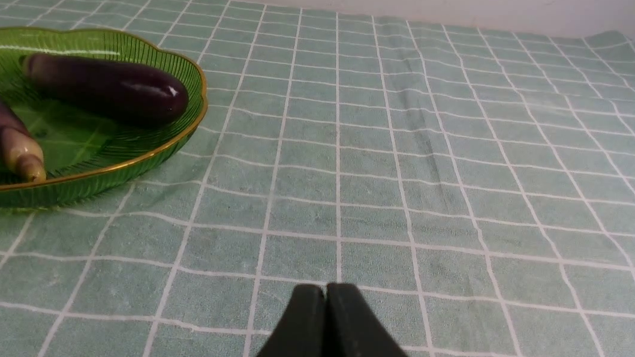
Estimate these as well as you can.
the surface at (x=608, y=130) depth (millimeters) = 516
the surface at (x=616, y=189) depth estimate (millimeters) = 434
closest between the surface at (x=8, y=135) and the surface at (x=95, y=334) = surface at (x=95, y=334)
